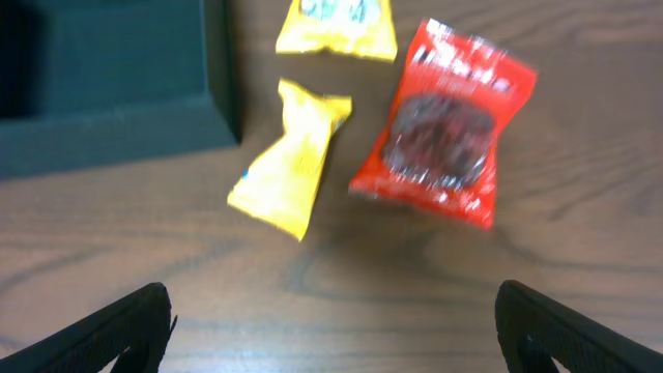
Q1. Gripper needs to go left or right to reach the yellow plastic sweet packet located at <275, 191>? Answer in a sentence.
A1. The yellow plastic sweet packet located at <275, 191> lies to the gripper's left.

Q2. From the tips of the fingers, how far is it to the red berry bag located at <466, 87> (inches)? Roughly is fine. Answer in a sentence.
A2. The red berry bag located at <466, 87> lies roughly 10in from the fingertips.

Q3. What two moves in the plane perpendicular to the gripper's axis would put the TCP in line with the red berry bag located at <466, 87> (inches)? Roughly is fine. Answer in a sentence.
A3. The alignment correction needed for the red berry bag located at <466, 87> in the tool frame is 5in right and 1in up.

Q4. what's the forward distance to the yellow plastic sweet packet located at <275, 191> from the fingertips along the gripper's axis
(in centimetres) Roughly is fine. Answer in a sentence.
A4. The forward distance from the fingertips along the tool axis to the yellow plastic sweet packet located at <275, 191> is 17cm.

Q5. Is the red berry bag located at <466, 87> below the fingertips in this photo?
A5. No.

